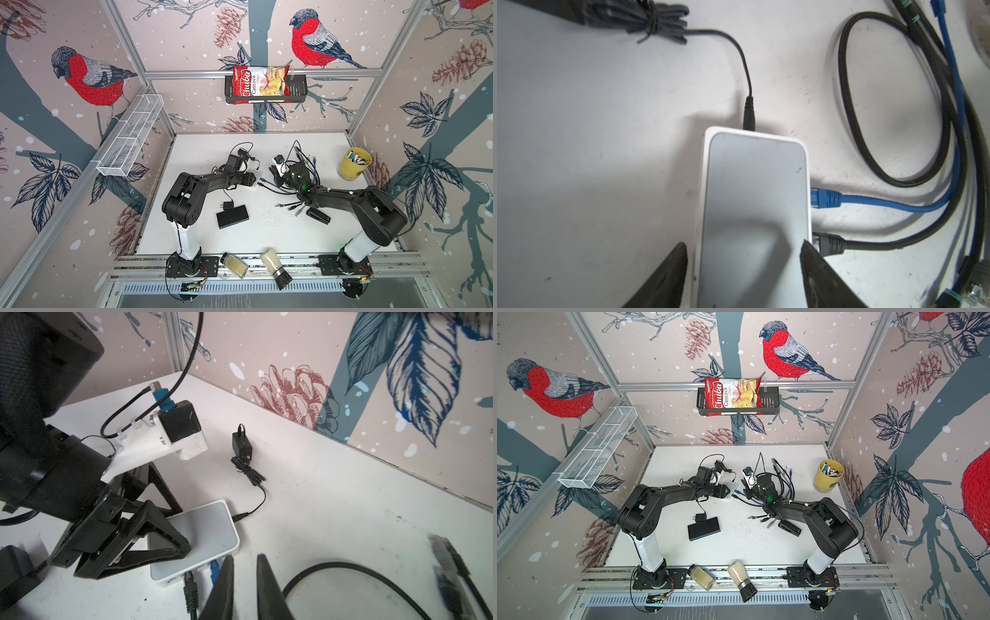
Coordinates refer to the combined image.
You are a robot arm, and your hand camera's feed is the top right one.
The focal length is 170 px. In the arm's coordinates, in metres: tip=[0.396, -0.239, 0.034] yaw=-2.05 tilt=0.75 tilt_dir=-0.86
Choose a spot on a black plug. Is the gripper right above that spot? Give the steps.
Black plug: at (830, 244)
Spot straight below the gripper: (740, 250)
Error right in the image: about 0.065 m
Error up in the image: about -0.004 m
Image right, in the arm's axes = (cos(yaw), sin(yaw)) = (cos(-2.05), sin(-2.05)) = (-0.461, -0.887)
Image up, in the arm's axes = (-sin(yaw), cos(yaw)) = (0.887, -0.461)
Move = error right * image right + error up * image up = 0.065 * (-0.461, -0.887) + (-0.004) * (0.887, -0.461) = (-0.034, -0.056) m
Target = tip + move = (0.396, -0.239) + (-0.034, -0.056) = (0.362, -0.295) m
Distance to move = sqrt((-0.034)^2 + (-0.056)^2) = 0.066 m
Lined up (within 0.02 m)? 0.066 >= 0.02, so no
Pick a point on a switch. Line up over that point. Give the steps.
Switch: at (753, 199)
Spot straight below the gripper: (740, 250)
Error right in the image: about 0.006 m
Error up in the image: about 0.025 m
Image right, in the arm's axes = (cos(yaw), sin(yaw)) = (cos(-2.05), sin(-2.05)) = (-0.461, -0.887)
Image up, in the arm's axes = (-sin(yaw), cos(yaw)) = (0.887, -0.461)
Move = error right * image right + error up * image up = 0.006 * (-0.461, -0.887) + 0.025 * (0.887, -0.461) = (0.019, -0.017) m
Target = tip + move = (0.396, -0.239) + (0.019, -0.017) = (0.415, -0.256) m
Distance to move = sqrt(0.019^2 + (-0.017)^2) = 0.025 m
Lined up already (within 0.02 m)? 0.025 >= 0.02, so no
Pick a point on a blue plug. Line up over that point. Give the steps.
Blue plug: at (825, 199)
Spot straight below the gripper: (740, 250)
Error right in the image: about 0.066 m
Error up in the image: about 0.023 m
Image right, in the arm's axes = (cos(yaw), sin(yaw)) = (cos(-2.05), sin(-2.05)) = (-0.461, -0.887)
Image up, in the arm's axes = (-sin(yaw), cos(yaw)) = (0.887, -0.461)
Move = error right * image right + error up * image up = 0.066 * (-0.461, -0.887) + 0.023 * (0.887, -0.461) = (-0.010, -0.069) m
Target = tip + move = (0.396, -0.239) + (-0.010, -0.069) = (0.386, -0.308) m
Distance to move = sqrt((-0.010)^2 + (-0.069)^2) = 0.070 m
Lined up already (within 0.02 m)? 0.070 >= 0.02, so no
